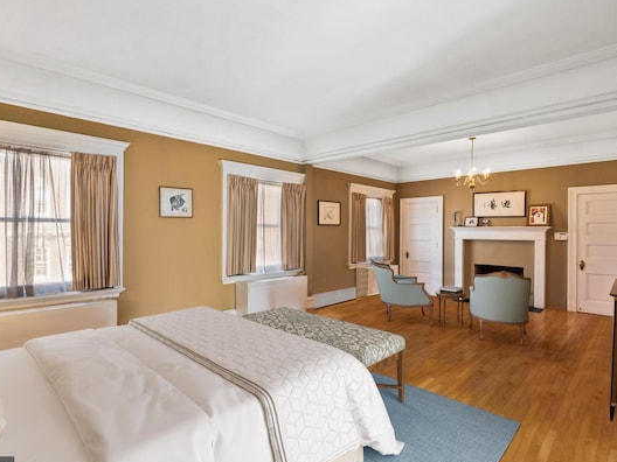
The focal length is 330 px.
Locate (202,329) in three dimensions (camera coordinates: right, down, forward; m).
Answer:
(-0.76, 0.71, 2.34)

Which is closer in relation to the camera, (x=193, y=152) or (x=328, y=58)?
(x=328, y=58)

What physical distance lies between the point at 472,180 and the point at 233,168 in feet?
12.2

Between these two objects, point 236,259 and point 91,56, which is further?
point 236,259

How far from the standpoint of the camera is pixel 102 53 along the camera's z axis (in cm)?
273

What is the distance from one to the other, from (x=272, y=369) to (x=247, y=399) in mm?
281

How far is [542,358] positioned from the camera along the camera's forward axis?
3518mm

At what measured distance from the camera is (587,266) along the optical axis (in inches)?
210

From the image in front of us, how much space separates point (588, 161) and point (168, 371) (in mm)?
6680

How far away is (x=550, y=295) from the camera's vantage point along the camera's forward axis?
18.7 feet

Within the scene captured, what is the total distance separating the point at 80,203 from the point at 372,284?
5.33 m

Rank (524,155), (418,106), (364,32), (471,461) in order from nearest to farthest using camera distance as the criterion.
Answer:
(471,461), (364,32), (418,106), (524,155)

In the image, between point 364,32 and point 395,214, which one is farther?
point 395,214

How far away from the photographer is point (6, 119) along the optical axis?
2885 millimetres

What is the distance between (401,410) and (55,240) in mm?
3483

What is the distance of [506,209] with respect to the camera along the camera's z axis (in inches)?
242

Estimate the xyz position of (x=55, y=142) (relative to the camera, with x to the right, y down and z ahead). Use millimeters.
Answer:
(-2421, -843, 3119)

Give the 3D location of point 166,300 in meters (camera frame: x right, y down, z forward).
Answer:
(-1.71, 0.84, 3.91)

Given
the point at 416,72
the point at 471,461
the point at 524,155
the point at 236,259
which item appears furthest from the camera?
the point at 524,155

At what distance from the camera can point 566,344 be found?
3930 millimetres

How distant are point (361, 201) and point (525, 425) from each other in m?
4.80

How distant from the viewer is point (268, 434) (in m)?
1.43

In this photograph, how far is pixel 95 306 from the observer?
3271 millimetres
